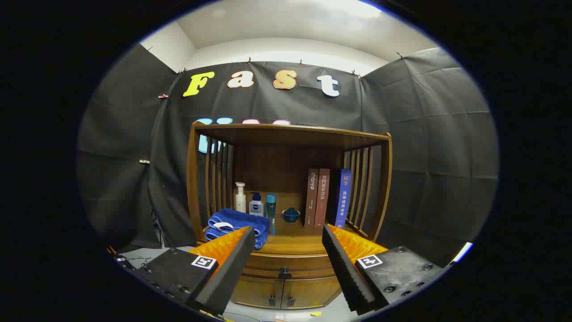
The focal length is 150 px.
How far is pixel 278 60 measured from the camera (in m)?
0.981

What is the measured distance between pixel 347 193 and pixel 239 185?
1.345ft

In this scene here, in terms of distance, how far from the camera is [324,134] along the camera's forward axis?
37.9cm

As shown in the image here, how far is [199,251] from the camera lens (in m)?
0.075

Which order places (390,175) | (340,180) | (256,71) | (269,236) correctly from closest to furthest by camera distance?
(390,175)
(269,236)
(340,180)
(256,71)

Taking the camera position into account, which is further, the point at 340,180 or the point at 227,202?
the point at 227,202

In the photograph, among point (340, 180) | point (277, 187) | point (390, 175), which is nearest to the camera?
point (390, 175)

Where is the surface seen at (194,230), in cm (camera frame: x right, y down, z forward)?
(-26.8, 20.5, 31.4)

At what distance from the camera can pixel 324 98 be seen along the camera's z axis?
3.310ft

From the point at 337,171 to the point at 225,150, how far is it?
47.2cm

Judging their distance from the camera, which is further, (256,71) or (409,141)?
(256,71)

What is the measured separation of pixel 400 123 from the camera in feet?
2.502

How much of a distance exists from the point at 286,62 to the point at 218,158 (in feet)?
3.793

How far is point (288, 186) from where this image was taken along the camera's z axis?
27.07 inches

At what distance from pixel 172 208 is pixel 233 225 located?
1061 mm

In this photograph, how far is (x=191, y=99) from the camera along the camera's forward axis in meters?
0.935

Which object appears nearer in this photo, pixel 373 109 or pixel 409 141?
pixel 409 141

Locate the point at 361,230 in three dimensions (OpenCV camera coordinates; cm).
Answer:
(26.2, 26.3, 43.9)

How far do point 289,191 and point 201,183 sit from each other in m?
0.675

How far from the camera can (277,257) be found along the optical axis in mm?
321

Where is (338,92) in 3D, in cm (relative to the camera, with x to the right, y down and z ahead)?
(40.9, -71.0, 101.6)

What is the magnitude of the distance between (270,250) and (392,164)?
3.083 feet

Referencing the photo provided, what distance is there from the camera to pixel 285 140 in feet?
1.686
